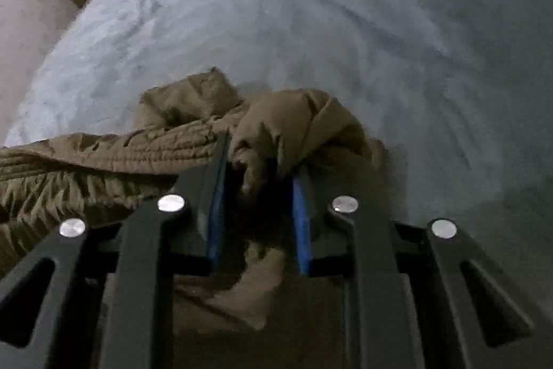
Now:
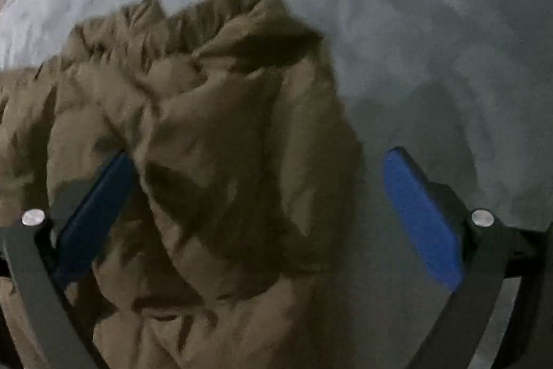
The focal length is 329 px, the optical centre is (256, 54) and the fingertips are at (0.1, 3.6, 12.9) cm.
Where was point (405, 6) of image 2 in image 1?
[405, 54]
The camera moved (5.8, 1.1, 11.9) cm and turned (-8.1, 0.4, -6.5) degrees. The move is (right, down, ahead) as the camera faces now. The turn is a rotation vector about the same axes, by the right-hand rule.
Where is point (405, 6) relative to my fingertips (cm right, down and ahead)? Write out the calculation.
In image 1: (405, 54)
Lens distortion: too large to triangulate
Depth by eye ≈ 29.4 cm
Right of the camera ≈ 14.5 cm
Down from the camera ≈ -4.7 cm
Offset = (right, down, depth) - fingertips = (14.5, -4.7, 29.4) - (0.1, 3.6, 12.9) = (14.4, -8.3, 16.5) cm
Would the fingertips close on that exact spot? no
